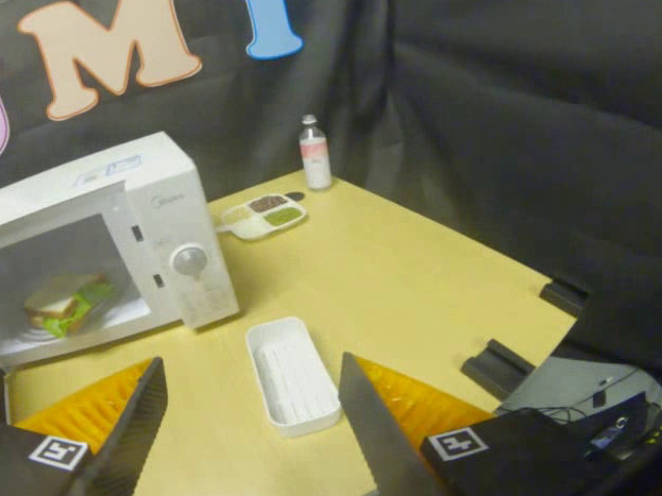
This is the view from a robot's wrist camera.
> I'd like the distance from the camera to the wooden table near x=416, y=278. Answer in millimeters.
Looks like 499 mm.
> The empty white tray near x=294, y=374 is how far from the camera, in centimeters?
Roughly 36.0 cm from the viewpoint.
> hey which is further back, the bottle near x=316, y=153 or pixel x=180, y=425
It's the bottle near x=316, y=153.
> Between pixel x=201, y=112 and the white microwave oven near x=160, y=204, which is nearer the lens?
The white microwave oven near x=160, y=204, I think.
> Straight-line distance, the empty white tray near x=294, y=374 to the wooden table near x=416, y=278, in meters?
Somewhere around 0.239 m.
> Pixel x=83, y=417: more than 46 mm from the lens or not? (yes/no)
Yes.
